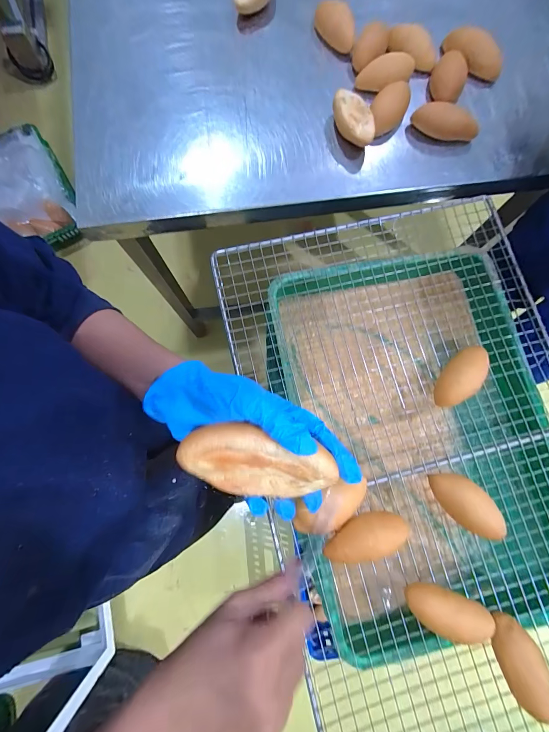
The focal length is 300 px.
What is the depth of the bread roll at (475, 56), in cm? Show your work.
Edges: (448, 33), (499, 76)
Actual size ≈ 12.8 cm
Size in the image = √((499 - 448)² + (76 - 33)²) = 67 px
Depth = focal length × actual size / size in the image = 300 × 12.8 / 67 = 57.3 cm
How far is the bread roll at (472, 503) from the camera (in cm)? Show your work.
Edges: (436, 473), (502, 540)
Actual size ≈ 13.8 cm
Size in the image = √((502 - 436)² + (540 - 473)²) = 94 px
Depth = focal length × actual size / size in the image = 300 × 13.8 / 94 = 44.0 cm
